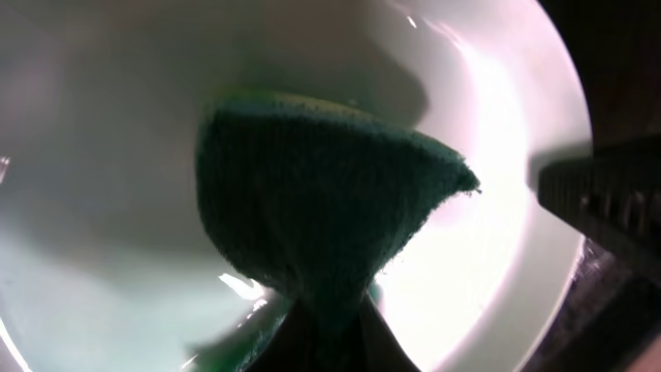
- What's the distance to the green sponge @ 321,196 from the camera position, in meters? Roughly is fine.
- Close to 0.08 meters.
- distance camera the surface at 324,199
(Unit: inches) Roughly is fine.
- The depth is 3 inches.
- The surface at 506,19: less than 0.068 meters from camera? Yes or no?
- no
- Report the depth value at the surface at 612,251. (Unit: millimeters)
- Around 100 millimeters.
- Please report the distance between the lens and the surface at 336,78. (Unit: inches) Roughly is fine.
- I'd say 3 inches.
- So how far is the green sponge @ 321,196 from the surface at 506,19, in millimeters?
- I get 74 millimeters.
